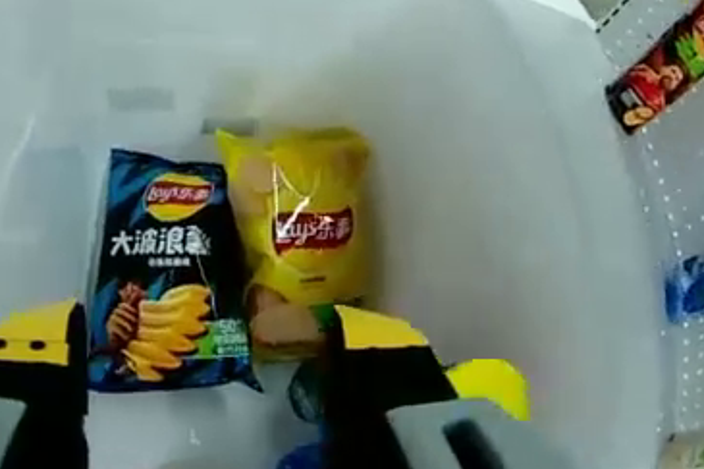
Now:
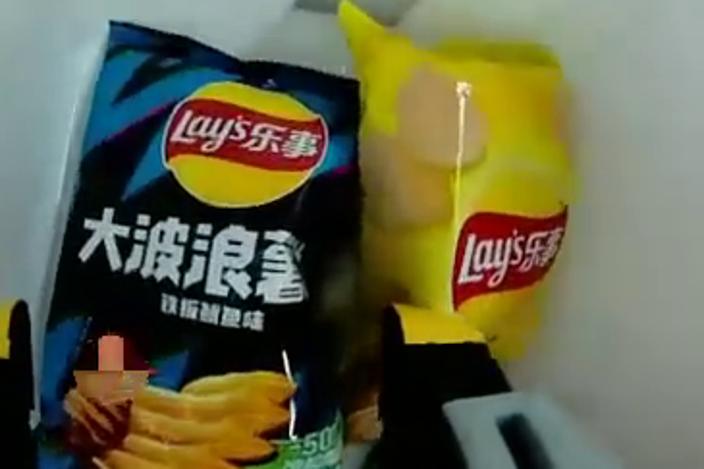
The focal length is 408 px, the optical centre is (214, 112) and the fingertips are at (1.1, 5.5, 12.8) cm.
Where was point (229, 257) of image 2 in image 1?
[174, 238]
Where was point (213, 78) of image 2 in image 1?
[163, 171]
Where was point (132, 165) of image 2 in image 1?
[131, 212]
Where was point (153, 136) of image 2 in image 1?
[139, 199]
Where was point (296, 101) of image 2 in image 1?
[199, 177]
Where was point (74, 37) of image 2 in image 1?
[95, 157]
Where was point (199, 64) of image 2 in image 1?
[157, 166]
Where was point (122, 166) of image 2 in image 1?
[127, 214]
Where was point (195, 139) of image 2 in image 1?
[157, 198]
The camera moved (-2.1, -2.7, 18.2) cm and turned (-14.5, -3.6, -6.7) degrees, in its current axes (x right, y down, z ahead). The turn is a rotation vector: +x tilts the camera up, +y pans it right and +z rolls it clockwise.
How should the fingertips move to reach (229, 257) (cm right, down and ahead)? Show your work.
In image 1: (174, 238)
Lens distortion: small
With the camera's turn undone = (174, 238) rotated by (14.5, 3.6, 6.7) degrees = (193, 127)
Shift in y = 127 - 257 = -130 px
Pixels from centre = 127 - 112 = 15 px
Depth = (focal length * move down - pixels from centre * move ahead) / shift = (408 * (-2.7) - 15 * 18.2) / (-130) = (-1101.6 - 273) / (-130) = -1374.6 / (-130) = 10.6 cm
Right of the camera ≈ 0.4 cm
Down from the camera ≈ 3.9 cm
From the fingertips = (right, down, depth) - fingertips = (0.4, 3.9, 10.6) - (1.1, 5.5, 12.8) = (-0.7, -1.6, -2.2) cm
Is that point where the fingertips would close? maybe
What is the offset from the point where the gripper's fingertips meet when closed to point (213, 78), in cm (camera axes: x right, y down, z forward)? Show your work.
In image 1: (163, 171)
Lens distortion: too large to triangulate
Estimated depth ≈ 14.9 cm
Right of the camera = (x - centre x) * depth / focal length = (213 - 214) * 14.9 / 408 = 0.0 cm
Down from the camera = (y - centre y) * depth / focal length = (78 - 112) * 14.9 / 408 = -1.2 cm
From the fingertips = (right, down, depth) - fingertips = (0.0, -1.2, 14.9) - (1.1, 5.5, 12.8) = (-1.1, -6.7, 2.1) cm
Is that point where the fingertips would close? no
